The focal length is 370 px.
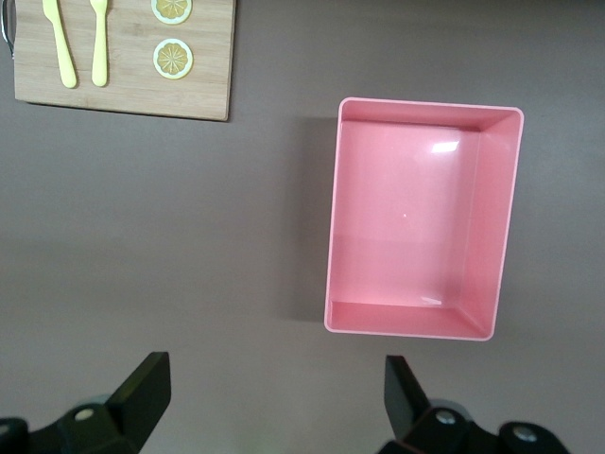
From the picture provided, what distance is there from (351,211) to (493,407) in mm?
430

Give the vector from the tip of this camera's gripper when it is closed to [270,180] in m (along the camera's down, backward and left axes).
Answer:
(-0.138, -0.429, 0.044)

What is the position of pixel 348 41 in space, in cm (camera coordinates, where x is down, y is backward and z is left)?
(-28.8, -56.0, -6.7)

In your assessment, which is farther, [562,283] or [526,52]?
[562,283]

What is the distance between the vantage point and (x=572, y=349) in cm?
61.9

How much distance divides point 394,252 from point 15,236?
64.0 centimetres

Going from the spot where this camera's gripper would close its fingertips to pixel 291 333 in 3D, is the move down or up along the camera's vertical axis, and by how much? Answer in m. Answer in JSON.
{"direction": "down", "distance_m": 0.120}

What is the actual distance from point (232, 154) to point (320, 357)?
37.3 cm

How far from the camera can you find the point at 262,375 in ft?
2.100

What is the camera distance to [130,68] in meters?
0.565

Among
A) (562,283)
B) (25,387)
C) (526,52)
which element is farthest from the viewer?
(25,387)

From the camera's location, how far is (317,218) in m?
0.599

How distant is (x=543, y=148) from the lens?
0.575 meters

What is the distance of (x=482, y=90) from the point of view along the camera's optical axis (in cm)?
56.5

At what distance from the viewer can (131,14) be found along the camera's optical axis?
21.83 inches

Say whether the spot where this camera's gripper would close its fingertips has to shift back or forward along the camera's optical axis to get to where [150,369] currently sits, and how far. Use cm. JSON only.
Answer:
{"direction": "back", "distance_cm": 3.2}

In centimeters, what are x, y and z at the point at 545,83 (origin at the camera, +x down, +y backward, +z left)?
(-22.4, -56.1, -37.3)

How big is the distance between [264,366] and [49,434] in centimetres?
56.6

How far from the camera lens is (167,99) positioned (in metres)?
0.571

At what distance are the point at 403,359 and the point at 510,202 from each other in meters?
0.431

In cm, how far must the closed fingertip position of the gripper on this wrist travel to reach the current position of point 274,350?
49.5

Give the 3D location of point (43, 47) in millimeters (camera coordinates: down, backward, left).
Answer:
(-282, -565, 408)

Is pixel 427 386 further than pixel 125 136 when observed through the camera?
Yes

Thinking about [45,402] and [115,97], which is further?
[45,402]

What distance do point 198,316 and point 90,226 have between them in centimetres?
23.7

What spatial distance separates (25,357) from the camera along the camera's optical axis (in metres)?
0.646

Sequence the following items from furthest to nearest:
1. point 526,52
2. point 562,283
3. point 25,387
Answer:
point 25,387 → point 562,283 → point 526,52
